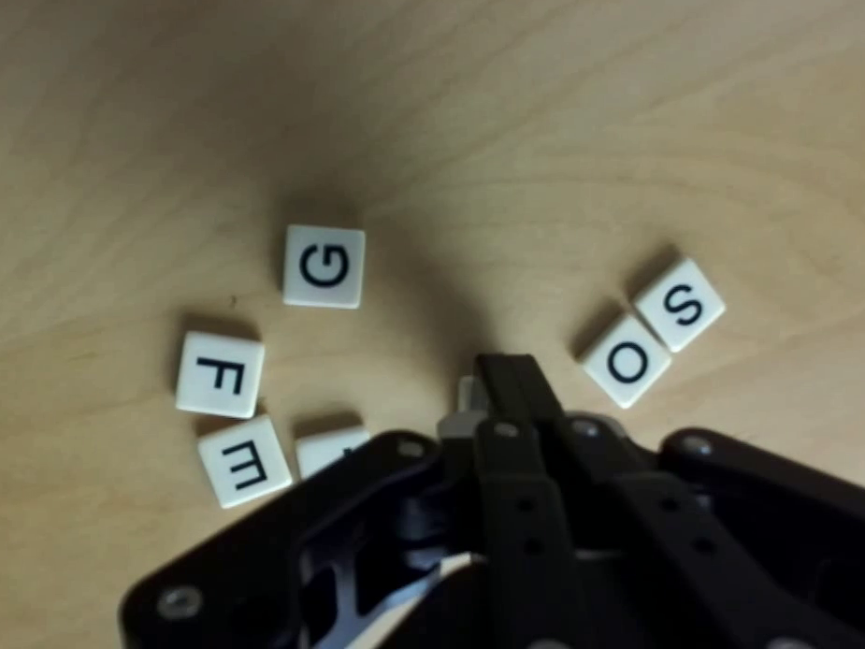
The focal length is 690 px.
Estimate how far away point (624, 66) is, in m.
0.169
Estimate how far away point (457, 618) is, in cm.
8.5
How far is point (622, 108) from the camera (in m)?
0.171
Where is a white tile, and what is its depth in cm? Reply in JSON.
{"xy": [678, 304], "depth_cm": 17.5}
